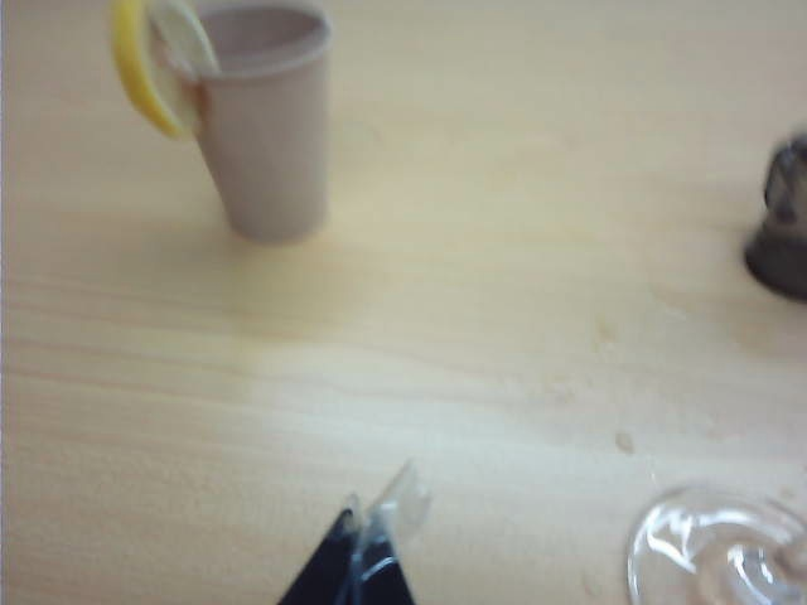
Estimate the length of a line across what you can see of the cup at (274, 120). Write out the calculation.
Physical span: about 5.4 cm
Edges: (202, 119), (326, 122)
Span in the image = sqrt((326 - 202)^2 + (122 - 119)^2) = 124 px
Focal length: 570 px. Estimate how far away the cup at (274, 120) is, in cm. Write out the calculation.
Depth = focal length * physical span / span in the image = 570 * 5.4 / 124 = 24.8 cm
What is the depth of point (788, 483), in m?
0.208
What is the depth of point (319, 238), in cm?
30.0
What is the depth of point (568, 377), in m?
0.241
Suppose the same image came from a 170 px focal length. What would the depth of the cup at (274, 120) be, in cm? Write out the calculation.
Depth = focal length * physical span / span in the image = 170 * 5.4 / 124 = 7.4 cm
